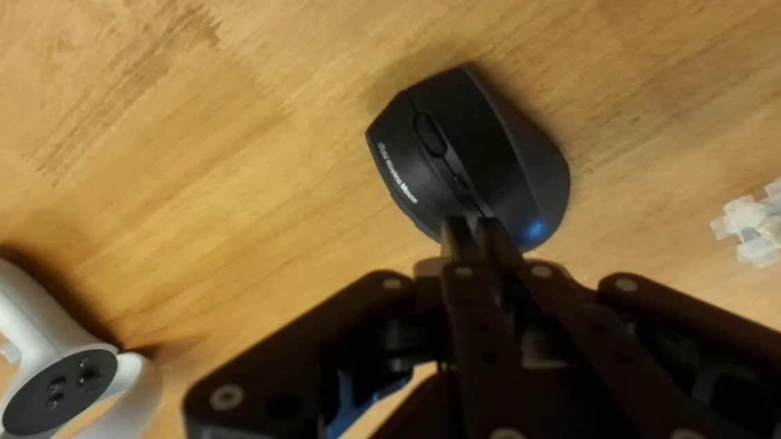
### For a two-finger grasp, how wide is the mouse located at <464, 149> (mm)? Number only.
89

### What's the range from the camera to the mouse located at <464, 149> (mm)? Number only.
197

